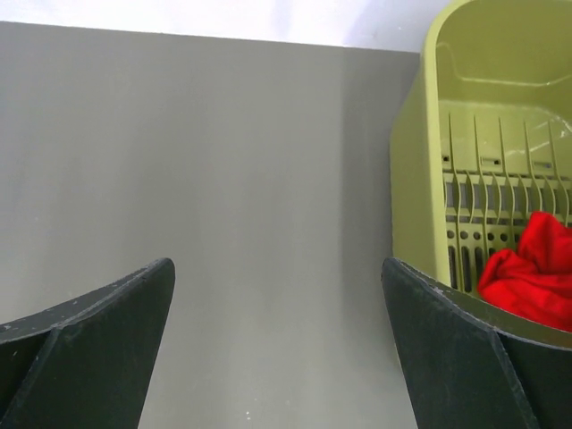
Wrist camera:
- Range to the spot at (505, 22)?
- About 33.5 centimeters.
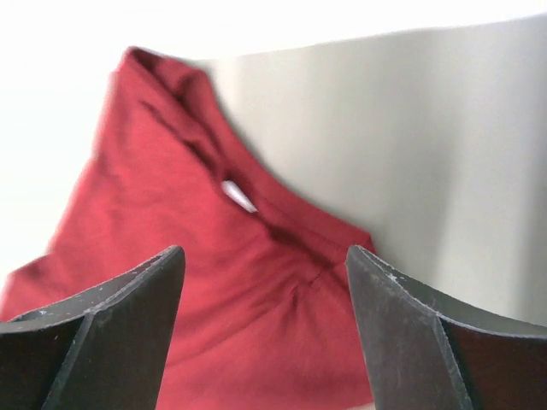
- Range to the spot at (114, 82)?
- About 27.0 centimeters.
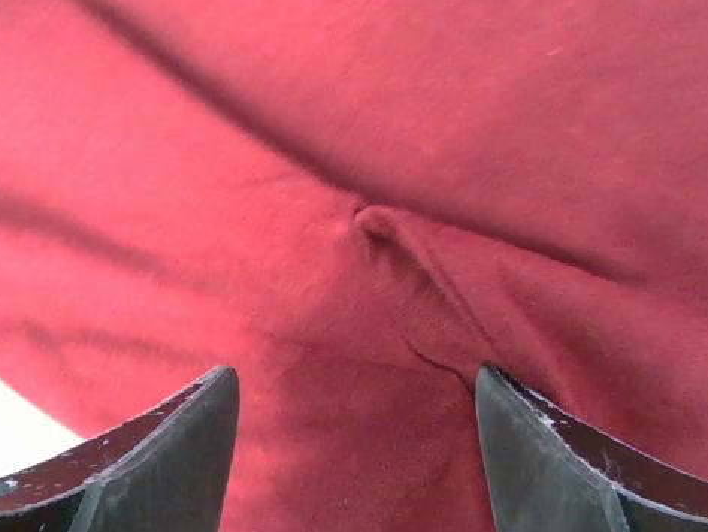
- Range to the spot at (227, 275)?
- About 16.0 centimeters.
